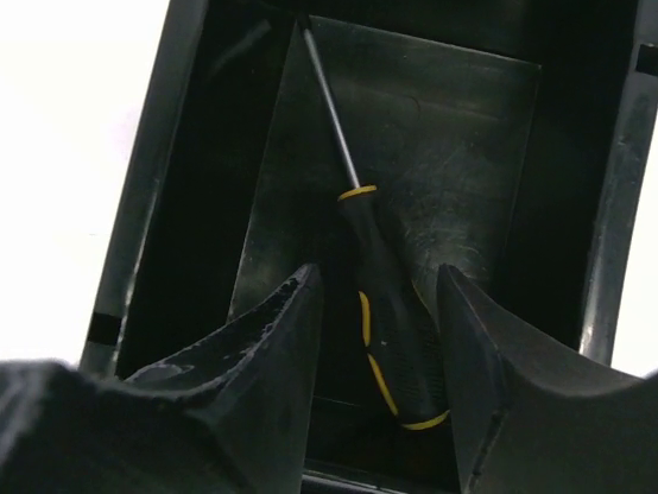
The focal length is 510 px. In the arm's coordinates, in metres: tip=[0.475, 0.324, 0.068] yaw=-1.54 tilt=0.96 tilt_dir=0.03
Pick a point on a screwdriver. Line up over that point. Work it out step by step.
Screwdriver: pixel (397, 322)
Where the gripper would land: (382, 270)
Offset right in the picture ≈ 0.005 m
Offset up in the picture ≈ -0.019 m
Picture right, in the arm's axes = (cos(yaw), sin(yaw)) = (cos(-1.54), sin(-1.54)) = (0.031, -1.000)
Picture up, in the arm's axes = (-sin(yaw), cos(yaw)) = (1.000, 0.031)
Move = offset right × picture right + offset up × picture up = 0.005 × (0.031, -1.000) + (-0.019) × (1.000, 0.031) = (-0.019, -0.006) m
Target = tip + move = (0.475, 0.324) + (-0.019, -0.006) = (0.456, 0.318) m
Length of the move = √((-0.019)² + (-0.006)²) = 0.01992 m
Lined up already (within 0.02 m)? 0.01992 < 0.02, so yes
